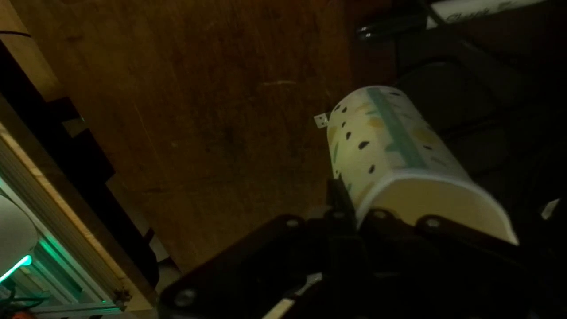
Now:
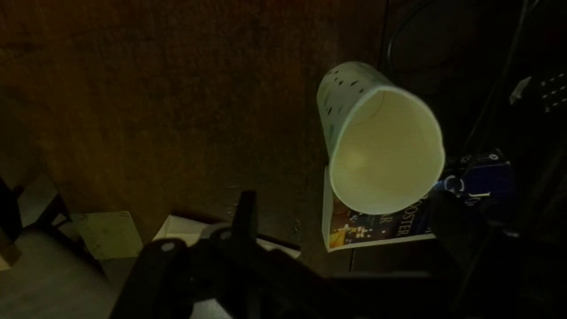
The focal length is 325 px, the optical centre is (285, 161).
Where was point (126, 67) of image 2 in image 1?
[214, 198]
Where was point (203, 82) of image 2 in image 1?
[266, 204]
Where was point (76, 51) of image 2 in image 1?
[184, 191]
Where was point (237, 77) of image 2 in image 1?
[290, 200]
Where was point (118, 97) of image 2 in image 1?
[211, 215]
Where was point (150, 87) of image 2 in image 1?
[231, 208]
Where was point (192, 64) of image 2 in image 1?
[257, 194]
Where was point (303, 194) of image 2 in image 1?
hidden
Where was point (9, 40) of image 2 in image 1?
[147, 188]
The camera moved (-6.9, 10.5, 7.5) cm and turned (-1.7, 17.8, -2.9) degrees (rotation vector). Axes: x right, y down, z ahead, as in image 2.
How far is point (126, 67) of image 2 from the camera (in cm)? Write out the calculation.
Match in image 1: (214, 198)
Lens distortion: small
Without the rotation = (214, 198) rotated by (1.7, -17.8, 2.9) degrees = (95, 185)
Disparity in y = 185 − 67 = 118 px
Pixels from centre = 185 − 161 = 24 px
Depth = (focal length × move down − pixels from centre × move ahead) ÷ disparity = (325 × 10.5 − 24 × 7.5) ÷ 118 = (3412.5 − 180) ÷ 118 = 3232.5 ÷ 118 = 27.4 cm
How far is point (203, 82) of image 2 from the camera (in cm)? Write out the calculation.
Match in image 1: (266, 204)
Lens distortion: small
Without the rotation = (266, 204) rotated by (1.7, -17.8, 2.9) degrees = (157, 193)
Disparity in y = 193 − 82 = 111 px
Pixels from centre = 193 − 161 = 32 px
Depth = (focal length × move down − pixels from centre × move ahead) ÷ disparity = (325 × 10.5 − 32 × 7.5) ÷ 111 = (3412.5 − 240) ÷ 111 = 3172.5 ÷ 111 = 28.6 cm
